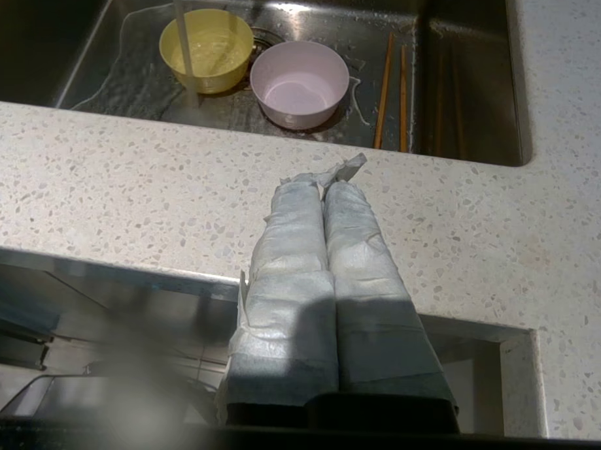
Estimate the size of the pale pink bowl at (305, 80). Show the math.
Real size ≈ 12.1 cm
Opposite edges: (260, 104), (343, 61)
Apparent size = √((343 - 260)² + (104 - 61)²) = 93 px
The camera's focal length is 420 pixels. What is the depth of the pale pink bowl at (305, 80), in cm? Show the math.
Distance = focal length · real size / apparent size = 420 · 12.1 / 93 = 54.6 cm
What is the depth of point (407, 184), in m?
0.251
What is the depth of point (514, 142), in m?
0.278
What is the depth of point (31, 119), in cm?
28.3
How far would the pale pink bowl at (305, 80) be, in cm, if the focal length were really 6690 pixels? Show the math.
Distance = focal length · real size / apparent size = 6690 · 12.1 / 93 = 870.4 cm
